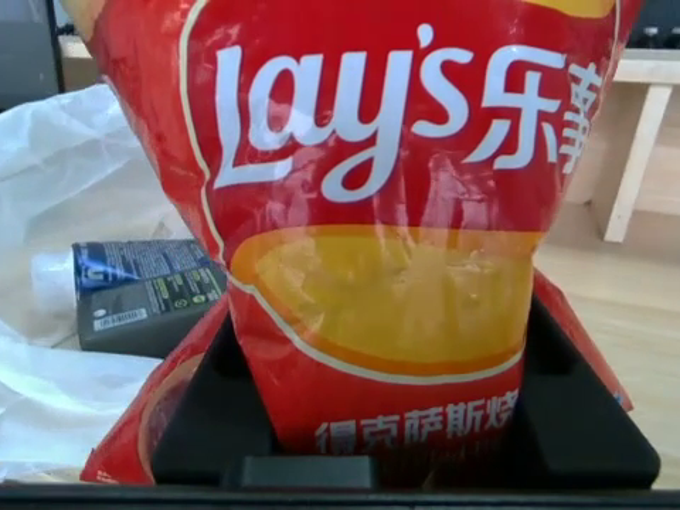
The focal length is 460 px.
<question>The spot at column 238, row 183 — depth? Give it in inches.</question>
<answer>2.4 inches</answer>
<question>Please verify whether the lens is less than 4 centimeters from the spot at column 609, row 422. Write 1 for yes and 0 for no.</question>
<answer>0</answer>
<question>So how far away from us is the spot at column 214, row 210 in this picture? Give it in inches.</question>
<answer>2.5 inches</answer>
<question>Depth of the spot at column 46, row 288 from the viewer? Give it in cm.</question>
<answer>33.8 centimeters</answer>
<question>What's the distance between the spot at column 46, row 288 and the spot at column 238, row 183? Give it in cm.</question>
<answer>34.3 centimeters</answer>
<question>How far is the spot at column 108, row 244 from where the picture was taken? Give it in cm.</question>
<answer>37.1 centimeters</answer>
